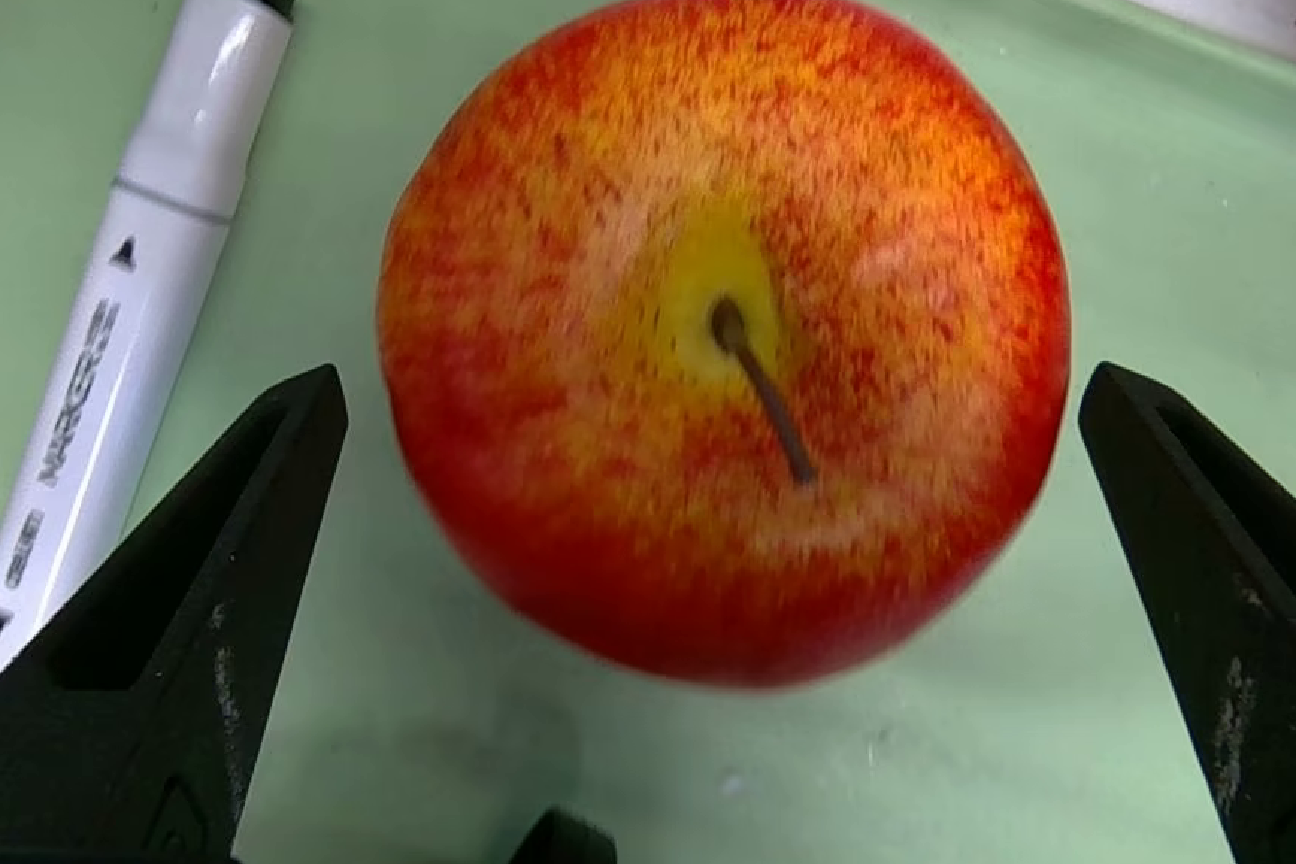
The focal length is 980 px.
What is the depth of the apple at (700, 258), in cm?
11.1
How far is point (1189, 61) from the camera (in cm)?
16.7
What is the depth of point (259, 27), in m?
0.15
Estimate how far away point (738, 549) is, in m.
0.10
